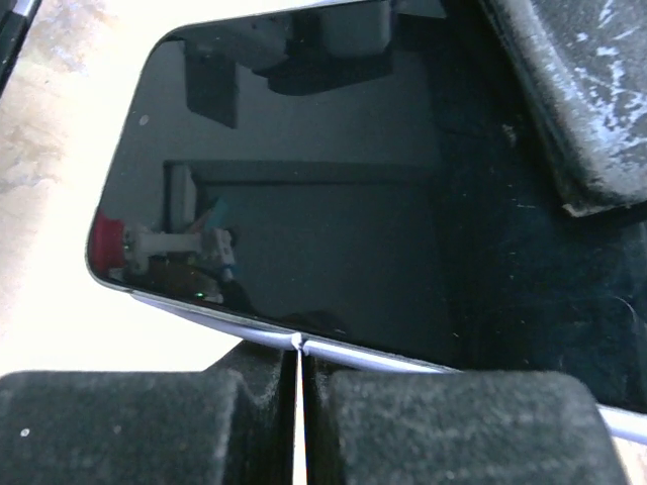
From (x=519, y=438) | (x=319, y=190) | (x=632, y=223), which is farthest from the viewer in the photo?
(x=319, y=190)

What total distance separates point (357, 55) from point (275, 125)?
0.022m

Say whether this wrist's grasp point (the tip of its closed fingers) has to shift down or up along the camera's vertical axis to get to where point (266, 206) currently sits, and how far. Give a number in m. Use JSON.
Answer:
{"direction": "up", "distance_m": 0.025}

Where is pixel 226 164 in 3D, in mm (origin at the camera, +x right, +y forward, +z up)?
(-21, 95, 17)

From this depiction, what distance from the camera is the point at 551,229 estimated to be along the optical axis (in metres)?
0.068

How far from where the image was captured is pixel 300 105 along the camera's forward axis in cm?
9.1

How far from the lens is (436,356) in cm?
6.9

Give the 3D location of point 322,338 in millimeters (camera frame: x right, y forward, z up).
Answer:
(0, 76, -17)

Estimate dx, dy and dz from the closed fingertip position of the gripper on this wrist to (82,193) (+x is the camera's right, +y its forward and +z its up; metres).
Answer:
(-0.164, 0.155, 0.053)

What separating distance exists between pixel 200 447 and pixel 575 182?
0.194ft

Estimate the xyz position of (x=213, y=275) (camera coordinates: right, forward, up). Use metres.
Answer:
(-0.022, 0.088, -0.007)

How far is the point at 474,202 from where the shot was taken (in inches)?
2.89

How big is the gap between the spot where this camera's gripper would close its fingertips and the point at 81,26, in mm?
344

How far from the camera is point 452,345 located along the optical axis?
0.226 ft

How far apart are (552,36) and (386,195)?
1.33 inches

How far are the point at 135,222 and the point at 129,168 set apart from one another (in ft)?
0.048

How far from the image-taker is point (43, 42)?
33.4 centimetres

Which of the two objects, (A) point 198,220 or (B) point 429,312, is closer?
(B) point 429,312

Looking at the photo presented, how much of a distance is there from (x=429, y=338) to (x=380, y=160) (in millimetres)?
33

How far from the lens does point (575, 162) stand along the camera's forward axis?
0.201 feet

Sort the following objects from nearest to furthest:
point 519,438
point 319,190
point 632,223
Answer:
point 519,438, point 632,223, point 319,190

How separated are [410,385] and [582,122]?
47mm

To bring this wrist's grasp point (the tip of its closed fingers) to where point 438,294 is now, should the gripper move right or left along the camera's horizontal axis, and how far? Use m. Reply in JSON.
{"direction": "right", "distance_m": 0.027}

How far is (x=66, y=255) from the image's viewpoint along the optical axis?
28.5cm

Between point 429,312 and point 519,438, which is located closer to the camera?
point 519,438

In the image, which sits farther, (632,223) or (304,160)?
(304,160)

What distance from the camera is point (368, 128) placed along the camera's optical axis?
0.084m
